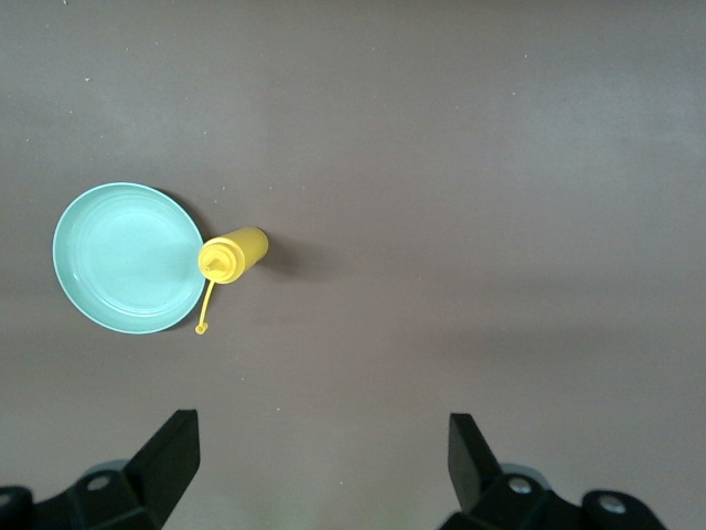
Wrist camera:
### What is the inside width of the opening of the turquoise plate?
~185 mm

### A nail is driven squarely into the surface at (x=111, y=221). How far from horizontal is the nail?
~84 degrees

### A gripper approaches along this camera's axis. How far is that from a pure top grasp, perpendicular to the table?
~11 degrees

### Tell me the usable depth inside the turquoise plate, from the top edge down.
~19 mm

